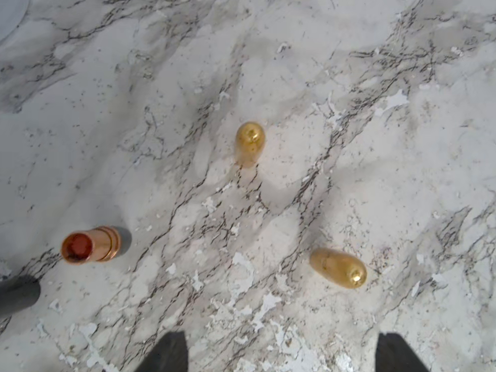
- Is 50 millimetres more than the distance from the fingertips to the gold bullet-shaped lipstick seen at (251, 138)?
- nope
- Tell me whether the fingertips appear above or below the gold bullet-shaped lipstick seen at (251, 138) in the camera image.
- below
